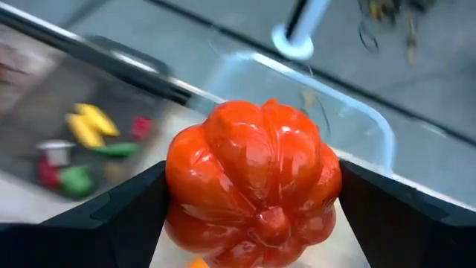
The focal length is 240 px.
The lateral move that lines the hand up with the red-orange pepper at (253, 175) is 0.2 inches left.
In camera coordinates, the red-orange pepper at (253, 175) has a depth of 3.1 inches.
